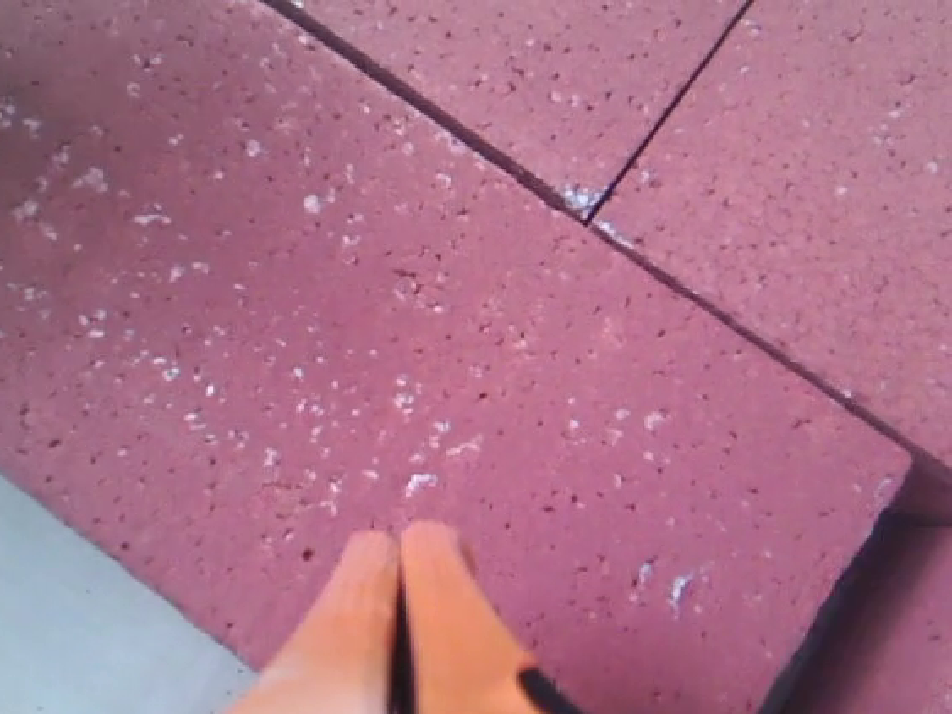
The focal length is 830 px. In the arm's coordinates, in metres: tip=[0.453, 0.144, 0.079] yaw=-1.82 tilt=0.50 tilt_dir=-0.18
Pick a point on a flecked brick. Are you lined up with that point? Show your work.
Flecked brick: pixel (202, 286)
Where the gripper would land: (409, 561)
Error right in the picture ≈ -0.045 m
Error up in the picture ≈ 0.057 m
Picture right, in the arm's axes = (cos(yaw), sin(yaw)) = (cos(-1.82), sin(-1.82)) = (-0.247, -0.969)
Picture up, in the arm's axes = (-sin(yaw), cos(yaw)) = (0.969, -0.247)
Move = error right × picture right + error up × picture up = -0.045 × (-0.247, -0.969) + 0.057 × (0.969, -0.247) = (0.066, 0.030) m
Goal = tip + move = (0.453, 0.144) + (0.066, 0.030) = (0.519, 0.174) m
Length of the move = √(0.066² + 0.030²) = 0.072 m
Lined up (within 0.02 m)? 0.072 ≥ 0.02, so no
